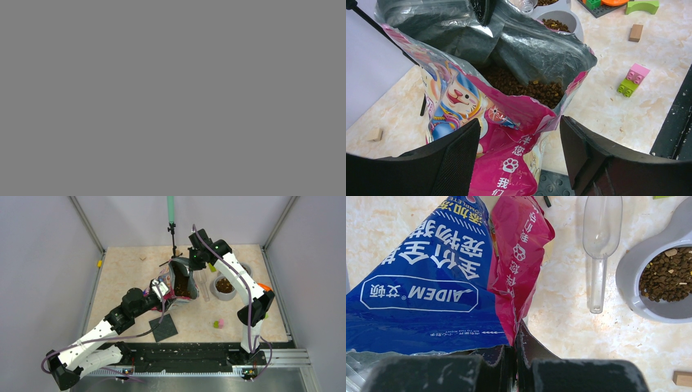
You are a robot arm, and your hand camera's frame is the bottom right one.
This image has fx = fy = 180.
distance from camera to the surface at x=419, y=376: 3.2 cm
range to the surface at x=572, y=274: 36.5 cm
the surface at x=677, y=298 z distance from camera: 32.1 cm
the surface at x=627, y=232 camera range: 32.2 cm
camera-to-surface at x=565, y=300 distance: 38.2 cm
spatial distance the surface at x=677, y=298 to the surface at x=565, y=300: 20.1 cm
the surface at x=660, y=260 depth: 29.8 cm
